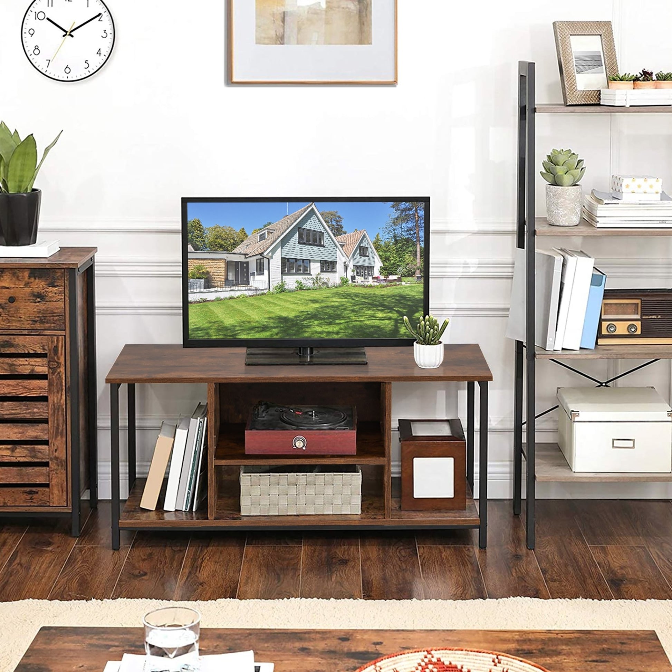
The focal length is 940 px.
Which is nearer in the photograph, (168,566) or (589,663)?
(589,663)

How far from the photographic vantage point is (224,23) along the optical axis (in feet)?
10.9

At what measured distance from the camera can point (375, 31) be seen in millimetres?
3309

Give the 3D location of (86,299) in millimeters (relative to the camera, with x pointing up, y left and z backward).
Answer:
(129, 884, -3340)

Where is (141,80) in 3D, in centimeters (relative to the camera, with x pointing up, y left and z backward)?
(91, 69, -335)

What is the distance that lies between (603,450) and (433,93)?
4.53 ft

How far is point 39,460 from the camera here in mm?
3145

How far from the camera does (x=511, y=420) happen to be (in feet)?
11.8

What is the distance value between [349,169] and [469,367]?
861mm

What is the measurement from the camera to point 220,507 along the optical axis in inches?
126

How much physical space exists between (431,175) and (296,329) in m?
0.76

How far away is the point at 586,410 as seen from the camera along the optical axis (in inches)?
127

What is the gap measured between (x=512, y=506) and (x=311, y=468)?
0.82 m

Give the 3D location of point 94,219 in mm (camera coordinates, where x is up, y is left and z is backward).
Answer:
(423, 879, -3430)

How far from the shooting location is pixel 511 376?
3.55 meters

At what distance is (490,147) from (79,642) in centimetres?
230

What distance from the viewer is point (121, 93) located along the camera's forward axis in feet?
11.0

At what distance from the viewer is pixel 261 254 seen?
3.20 meters

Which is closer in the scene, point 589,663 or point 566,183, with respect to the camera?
point 589,663

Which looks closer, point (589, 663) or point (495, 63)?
point (589, 663)

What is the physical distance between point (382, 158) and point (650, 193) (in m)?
0.94
